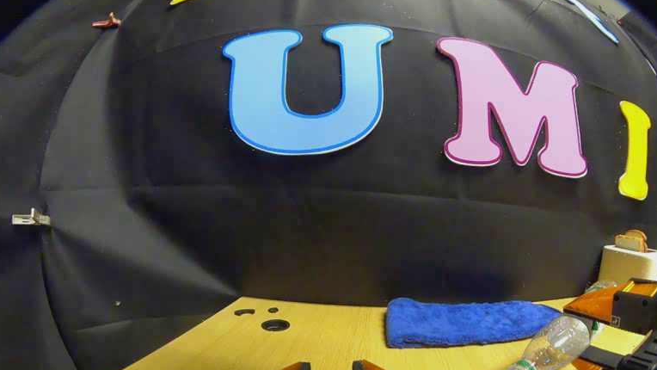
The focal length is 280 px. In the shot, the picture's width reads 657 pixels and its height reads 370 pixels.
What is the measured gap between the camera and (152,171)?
513 mm

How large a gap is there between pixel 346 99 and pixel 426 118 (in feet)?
0.472

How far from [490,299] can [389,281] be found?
237 mm

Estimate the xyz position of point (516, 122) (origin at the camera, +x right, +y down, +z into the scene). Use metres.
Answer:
(0.357, -0.157, 0.427)

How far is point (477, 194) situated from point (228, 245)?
20.18 inches

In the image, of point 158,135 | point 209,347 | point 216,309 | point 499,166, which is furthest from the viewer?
point 216,309

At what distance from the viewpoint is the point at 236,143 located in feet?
1.610

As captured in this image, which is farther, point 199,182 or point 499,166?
point 199,182

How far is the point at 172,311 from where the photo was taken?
1.685 ft

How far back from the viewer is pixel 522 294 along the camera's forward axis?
446mm

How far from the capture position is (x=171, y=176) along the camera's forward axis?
513 mm

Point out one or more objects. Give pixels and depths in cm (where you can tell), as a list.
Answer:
- tilted bottle [549,348]
- folded blue towel [462,323]: 38.6 cm
- cream toaster [635,261]

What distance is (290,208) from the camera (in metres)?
0.503

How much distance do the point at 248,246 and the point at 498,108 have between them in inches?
23.30

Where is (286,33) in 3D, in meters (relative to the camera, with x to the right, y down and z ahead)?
(-0.079, -0.355, 0.468)

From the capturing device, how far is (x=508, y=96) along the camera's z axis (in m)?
0.427

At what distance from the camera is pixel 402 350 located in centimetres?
33.5

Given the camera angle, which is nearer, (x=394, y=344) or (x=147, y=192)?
(x=394, y=344)
